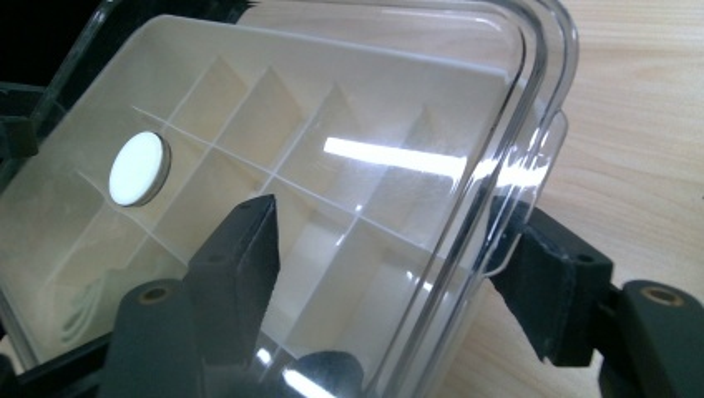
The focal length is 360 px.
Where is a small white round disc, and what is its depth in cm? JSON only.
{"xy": [143, 161], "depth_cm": 24.6}
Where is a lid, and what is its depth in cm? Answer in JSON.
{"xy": [371, 111], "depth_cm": 20.4}
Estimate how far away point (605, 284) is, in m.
0.07
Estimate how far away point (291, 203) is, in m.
0.21
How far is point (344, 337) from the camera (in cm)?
18.7
